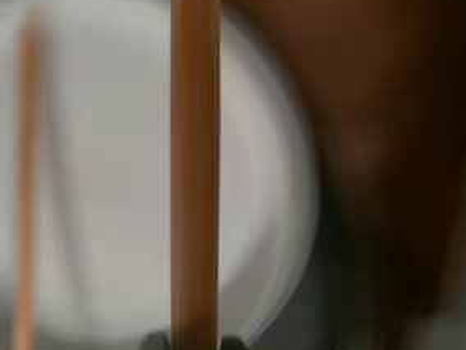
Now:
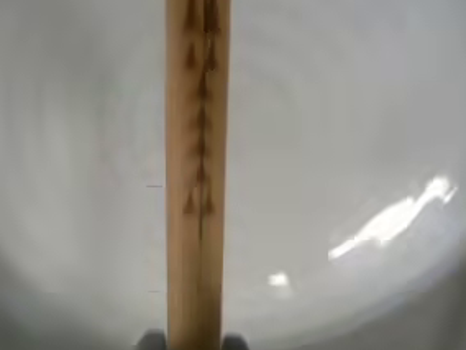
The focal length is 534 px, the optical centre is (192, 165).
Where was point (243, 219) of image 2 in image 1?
[99, 242]
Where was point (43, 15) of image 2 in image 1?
[1, 145]
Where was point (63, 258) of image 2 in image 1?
[12, 267]
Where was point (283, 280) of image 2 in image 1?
[126, 280]
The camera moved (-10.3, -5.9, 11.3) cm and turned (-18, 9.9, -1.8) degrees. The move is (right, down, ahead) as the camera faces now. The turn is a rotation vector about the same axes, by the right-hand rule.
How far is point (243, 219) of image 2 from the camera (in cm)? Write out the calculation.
Match in image 1: (99, 242)
Lens distortion: small
Corrected for the turn = (99, 242) rotated by (18, -9.9, 1.8) degrees = (-1, 67)
Disparity in x = -1 − 243 = -244 px
Pixels from centre = -1 − 192 = -193 px
Depth = (focal length × move right − pixels from centre × move ahead) / disparity = (534 × (-10.3) − (-193) × 11.3) / (-244) = (-5500.2 − (-2180.9)) / (-244) = -3319.3 / (-244) = 13.6 cm
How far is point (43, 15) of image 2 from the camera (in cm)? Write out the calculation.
Match in image 1: (1, 145)
Lens distortion: small
Corrected for the turn = (1, 145) rotated by (18, -9.9, 1.8) degrees = (-126, -50)
Disparity in x = -126 − 43 = -169 px
Pixels from centre = -126 − 192 = -318 px
Depth = (focal length × move right − pixels from centre × move ahead) / disparity = (534 × (-10.3) − (-318) × 11.3) / (-169) = (-5500.2 − (-3593.4)) / (-169) = -1906.8 / (-169) = 11.3 cm
